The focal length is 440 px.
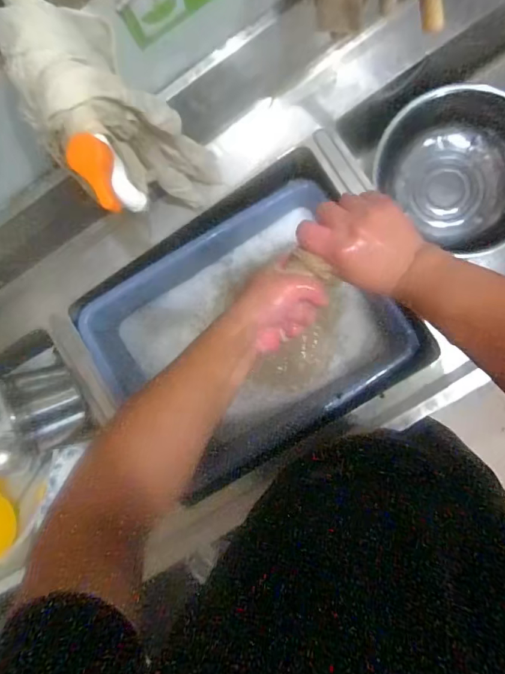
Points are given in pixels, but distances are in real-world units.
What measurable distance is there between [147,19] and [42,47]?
147 millimetres

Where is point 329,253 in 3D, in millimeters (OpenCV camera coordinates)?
(77, -84, 438)

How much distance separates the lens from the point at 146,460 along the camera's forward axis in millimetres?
408

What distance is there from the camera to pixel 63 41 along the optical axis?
1.291ft

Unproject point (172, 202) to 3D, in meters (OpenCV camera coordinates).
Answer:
(-0.136, -0.227, 0.737)

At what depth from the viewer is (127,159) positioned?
476 mm

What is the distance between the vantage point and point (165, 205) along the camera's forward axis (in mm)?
739

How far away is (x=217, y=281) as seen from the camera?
2.868 feet

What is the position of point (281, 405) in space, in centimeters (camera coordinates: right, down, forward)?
(5.5, 13.1, 83.8)

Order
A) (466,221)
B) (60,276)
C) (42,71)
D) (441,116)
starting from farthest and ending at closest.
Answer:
(466,221) → (441,116) → (60,276) → (42,71)

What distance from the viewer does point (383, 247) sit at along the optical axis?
1.403 ft

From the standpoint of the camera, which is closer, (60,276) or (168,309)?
(60,276)

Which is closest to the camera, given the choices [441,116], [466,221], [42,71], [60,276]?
[42,71]

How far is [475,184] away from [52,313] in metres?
0.85

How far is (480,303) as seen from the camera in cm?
40.1

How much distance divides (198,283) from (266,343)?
41.4 centimetres

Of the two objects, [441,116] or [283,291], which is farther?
[441,116]

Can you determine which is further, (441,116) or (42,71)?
(441,116)

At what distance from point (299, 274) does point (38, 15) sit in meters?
0.34

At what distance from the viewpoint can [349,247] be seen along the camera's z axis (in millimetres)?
430

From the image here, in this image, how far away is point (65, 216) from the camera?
2.319 feet

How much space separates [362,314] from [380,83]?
1.255 feet

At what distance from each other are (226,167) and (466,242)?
0.55 m
